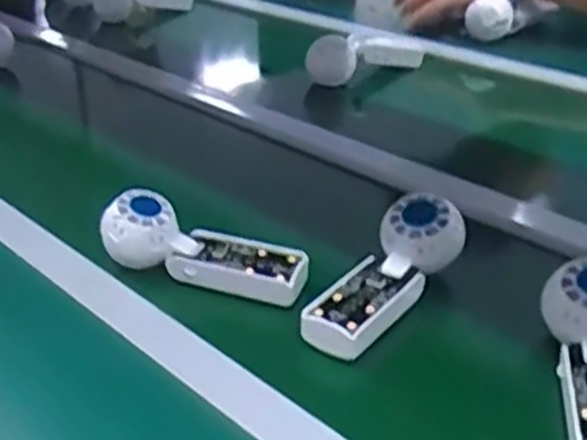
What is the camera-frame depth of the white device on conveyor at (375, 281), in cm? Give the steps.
Edge pixels: (450, 201), (320, 351)
Real size across the line of sight ≈ 15.0 cm
Size in the image = sqrt((450 - 320)^2 + (351 - 201)^2) = 198 px
Focal length ≈ 780 px
Distance = focal length * real size / size in the image = 780 * 15.0 / 198 = 59.1 cm
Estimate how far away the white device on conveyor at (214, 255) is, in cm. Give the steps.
Edge pixels: (102, 214), (300, 293)
Real size across the line of sight ≈ 17.3 cm
Size in the image = sqrt((300 - 102)^2 + (293 - 214)^2) = 213 px
Distance = focal length * real size / size in the image = 780 * 17.3 / 213 = 63.4 cm
